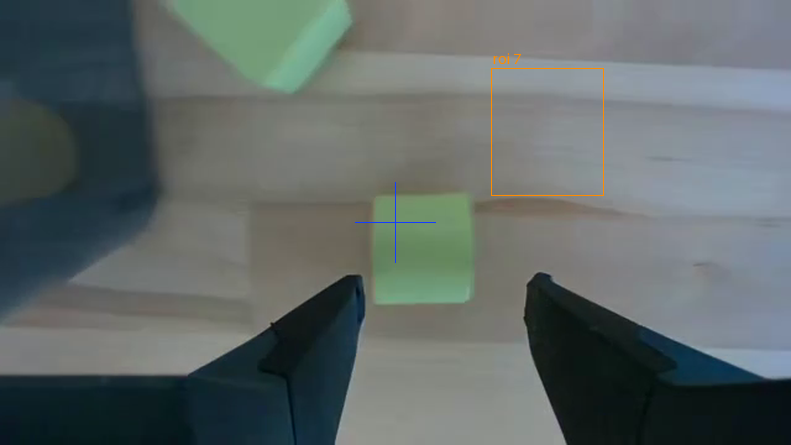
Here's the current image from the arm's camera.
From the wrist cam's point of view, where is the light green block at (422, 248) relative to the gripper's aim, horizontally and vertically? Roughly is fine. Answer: left: 3 millimeters and up: 8 millimeters
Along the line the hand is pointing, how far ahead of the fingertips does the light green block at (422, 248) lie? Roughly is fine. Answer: about 16 millimeters
